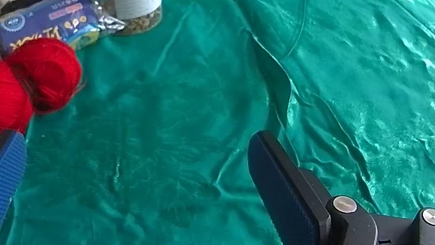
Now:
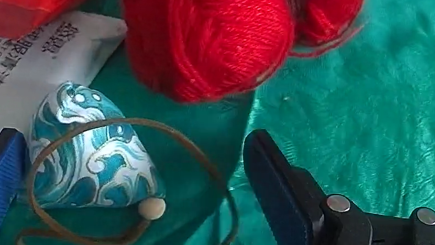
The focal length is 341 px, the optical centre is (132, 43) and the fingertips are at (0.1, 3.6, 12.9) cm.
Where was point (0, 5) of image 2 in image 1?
out of view
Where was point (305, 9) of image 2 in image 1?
[37, 88]
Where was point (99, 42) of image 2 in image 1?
out of view
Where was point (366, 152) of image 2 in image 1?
[91, 151]
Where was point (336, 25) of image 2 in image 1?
[58, 93]
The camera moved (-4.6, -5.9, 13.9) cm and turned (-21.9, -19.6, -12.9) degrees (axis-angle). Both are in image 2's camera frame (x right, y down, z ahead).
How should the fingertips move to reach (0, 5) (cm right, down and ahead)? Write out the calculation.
In image 1: out of view, so can't triangulate
Depth ~ 13.8 cm
Right of the camera ~ -5.7 cm
Down from the camera ~ -1.6 cm
From the fingertips = (right, down, depth) - fingertips = (-5.7, -1.6, 13.8) - (0.1, 3.6, 12.9) = (-5.8, -5.2, 0.9) cm
Between the fingers? no
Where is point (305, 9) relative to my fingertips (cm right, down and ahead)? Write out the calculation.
In image 1: (37, 88)
Lens distortion: too large to triangulate
Depth ~ 11.6 cm
Right of the camera ~ 6.5 cm
Down from the camera ~ -1.3 cm
From the fingertips = (right, down, depth) - fingertips = (6.5, -1.3, 11.6) - (0.1, 3.6, 12.9) = (6.4, -4.9, -1.3) cm
Between the fingers? no
